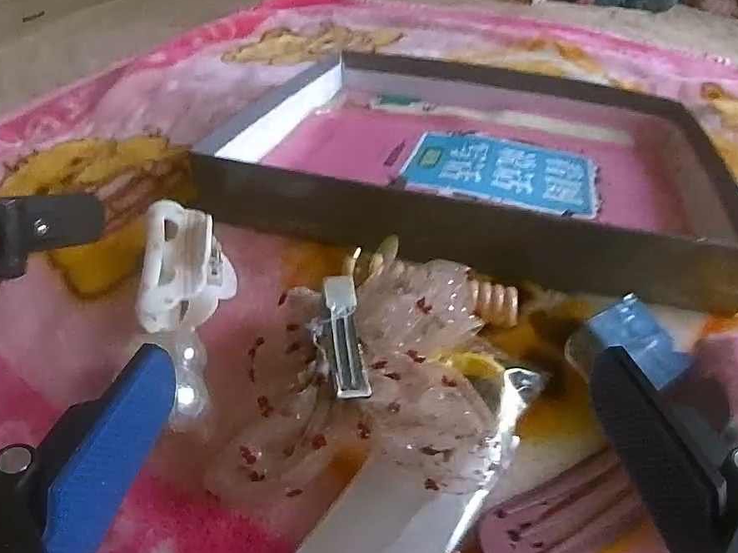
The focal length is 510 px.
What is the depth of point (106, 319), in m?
0.209
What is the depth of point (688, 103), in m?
0.485
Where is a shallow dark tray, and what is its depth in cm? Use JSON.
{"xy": [472, 230], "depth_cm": 22.7}
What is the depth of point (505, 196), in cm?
29.6
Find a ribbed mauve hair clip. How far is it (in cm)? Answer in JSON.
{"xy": [555, 530], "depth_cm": 13.1}
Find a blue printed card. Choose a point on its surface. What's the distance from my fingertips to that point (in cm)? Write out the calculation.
Where the fingertips would meet: pixel (389, 349), depth ≈ 12.9 cm
Blue printed card: pixel (501, 176), depth ≈ 31.7 cm
Ahead = object depth - fingertip depth = 31.7 - 12.9 = 18.8 cm
Right of the fingertips ≈ 7.3 cm
Down from the fingertips ≈ -5.7 cm
Distance = √(ahead² + right² + down²) = √(18.8² + 7.3² + (-5.7)²) = 21.0 cm
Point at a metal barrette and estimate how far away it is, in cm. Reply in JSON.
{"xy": [347, 338], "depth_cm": 15.7}
